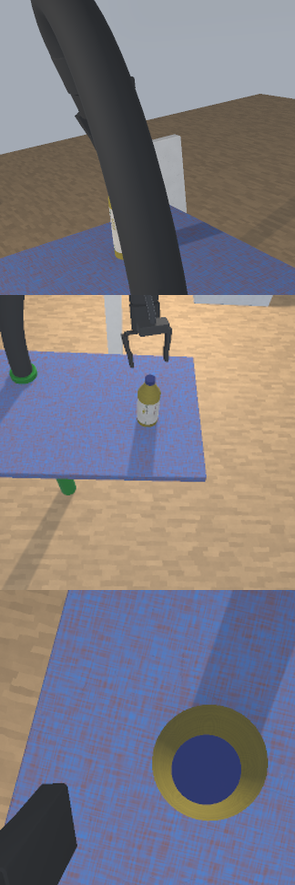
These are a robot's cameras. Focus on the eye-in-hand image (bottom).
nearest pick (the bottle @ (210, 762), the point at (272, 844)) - the bottle @ (210, 762)
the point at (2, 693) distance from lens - 141.4 cm
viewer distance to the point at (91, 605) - 36.2 cm
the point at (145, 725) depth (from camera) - 35.1 cm
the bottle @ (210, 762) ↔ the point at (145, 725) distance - 19.5 cm
